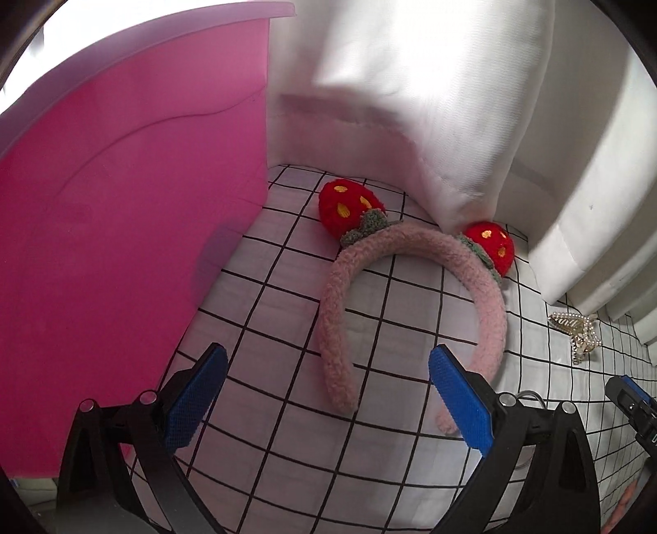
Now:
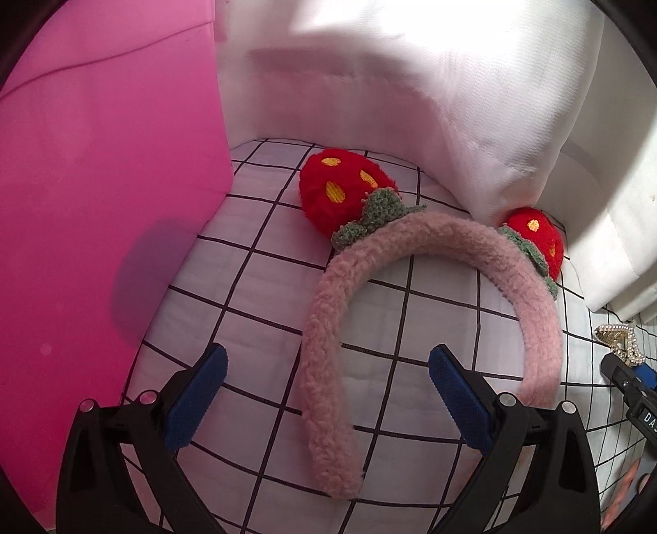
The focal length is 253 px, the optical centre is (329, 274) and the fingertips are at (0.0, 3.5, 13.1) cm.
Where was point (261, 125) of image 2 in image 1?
[285, 154]
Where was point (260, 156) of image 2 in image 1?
[285, 179]
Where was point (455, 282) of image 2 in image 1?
[425, 273]
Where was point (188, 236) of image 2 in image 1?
[236, 235]
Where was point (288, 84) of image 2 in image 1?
[308, 123]
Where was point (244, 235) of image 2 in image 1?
[278, 237]
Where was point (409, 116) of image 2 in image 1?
[397, 154]
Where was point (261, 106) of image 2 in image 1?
[286, 139]
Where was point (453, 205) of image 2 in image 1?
[426, 220]
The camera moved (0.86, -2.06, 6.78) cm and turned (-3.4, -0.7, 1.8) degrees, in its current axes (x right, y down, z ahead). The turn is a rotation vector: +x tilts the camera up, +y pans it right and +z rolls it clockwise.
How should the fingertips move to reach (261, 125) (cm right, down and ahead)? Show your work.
Same point in image 1: (285, 154)
Lens distortion: too large to triangulate
Depth by eye ≈ 19.6 cm
Right of the camera ≈ -6.2 cm
Down from the camera ≈ -13.6 cm
From the fingertips = (right, down, depth) - fingertips = (-6.2, -13.6, 19.6) - (0.0, 3.5, 13.1) = (-6.2, -17.1, 6.5) cm
Between the fingers? no
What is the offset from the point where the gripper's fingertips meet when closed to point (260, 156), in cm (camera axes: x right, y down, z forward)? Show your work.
Same point in image 1: (285, 179)
Lens distortion: too large to triangulate
Depth by eye ≈ 19.3 cm
Right of the camera ≈ -5.9 cm
Down from the camera ≈ -10.1 cm
From the fingertips = (right, down, depth) - fingertips = (-5.9, -10.1, 19.3) - (0.0, 3.5, 13.1) = (-5.9, -13.6, 6.2) cm
Between the fingers? no
